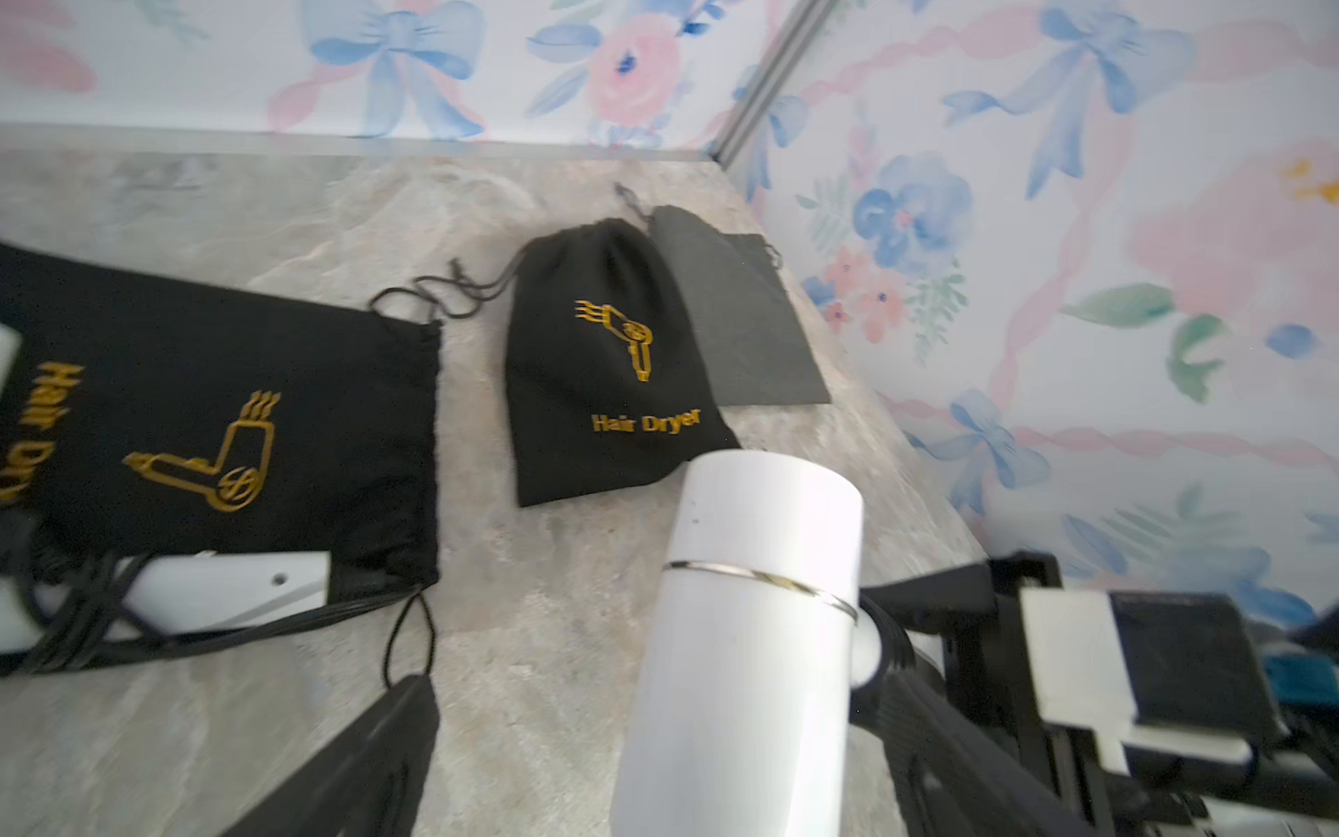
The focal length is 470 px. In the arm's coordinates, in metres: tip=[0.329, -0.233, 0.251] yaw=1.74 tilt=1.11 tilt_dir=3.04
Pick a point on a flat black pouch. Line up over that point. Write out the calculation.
Flat black pouch: pixel (217, 406)
Spot straight below the gripper: (466, 729)
Error right in the image ≈ -0.174 m
Error up in the image ≈ 0.149 m
Image right, in the arm's axes = (cos(yaw), sin(yaw)) = (cos(1.74), sin(1.74)) = (-0.168, 0.986)
Image up, in the arm's axes = (-sin(yaw), cos(yaw)) = (-0.986, -0.168)
Move = error right × image right + error up × image up = -0.174 × (-0.168, 0.986) + 0.149 × (-0.986, -0.168) = (-0.118, -0.197) m
New position = tip + move = (0.329, -0.233) + (-0.118, -0.197) = (0.211, -0.430) m
Length of the move = √((-0.118)² + (-0.197)²) = 0.230 m
Lined up already (within 0.02 m)? 0.230 ≥ 0.02, so no
